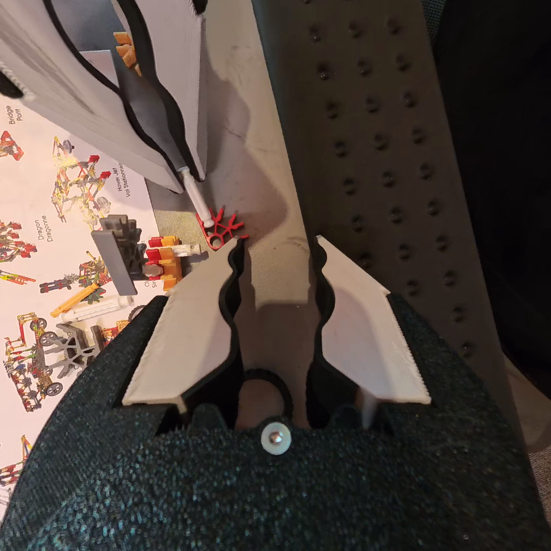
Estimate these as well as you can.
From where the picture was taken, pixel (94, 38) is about one hundred forty-nine millimetres away.
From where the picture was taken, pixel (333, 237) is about one hundred forty-nine millimetres away.
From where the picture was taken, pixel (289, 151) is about one hundred fifty-nine millimetres away.
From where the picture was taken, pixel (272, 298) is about one hundred sixty-three millimetres away.
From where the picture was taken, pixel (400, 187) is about one hundred fifty millimetres away.
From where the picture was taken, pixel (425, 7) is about two hundred fifty-six millimetres away.
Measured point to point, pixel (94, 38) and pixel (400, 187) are one hundred ninety-three millimetres apart.
